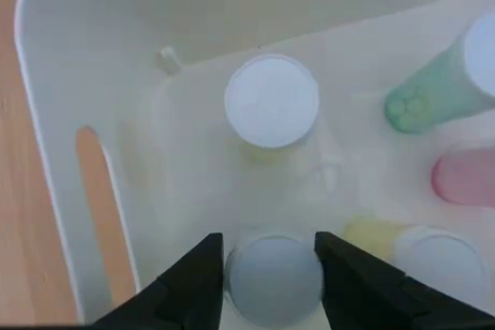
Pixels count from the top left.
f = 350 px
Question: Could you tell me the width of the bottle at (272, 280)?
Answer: Just about 25 mm.

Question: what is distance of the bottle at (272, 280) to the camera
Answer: It's about 91 mm away.

